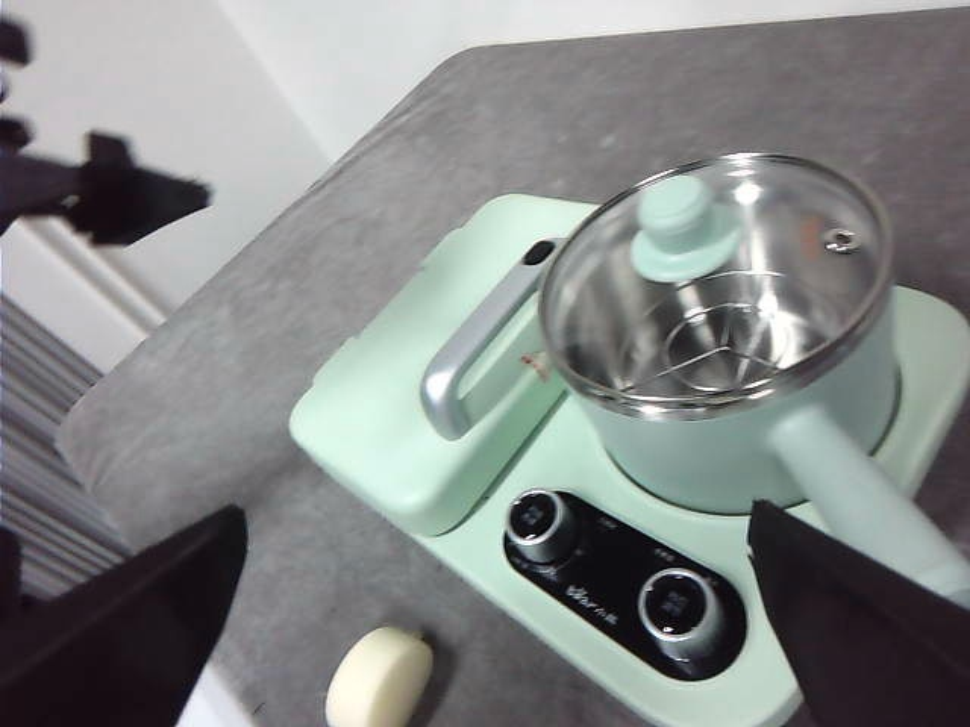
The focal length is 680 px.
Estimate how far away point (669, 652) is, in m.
0.290
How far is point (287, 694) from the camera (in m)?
0.434
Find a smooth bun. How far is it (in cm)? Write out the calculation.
Position in the image: (379, 679)
Edge pixels: (334, 677), (431, 677)
Size in pixels = 431 − 334 = 97 px
Physical size ≈ 5.5 cm
Depth = focal length × physical size ÷ size in pixels = 680 × 5.5 ÷ 97 = 38.6 cm
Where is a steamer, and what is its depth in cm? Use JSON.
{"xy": [728, 341], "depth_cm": 35.3}
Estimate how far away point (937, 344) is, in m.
0.336
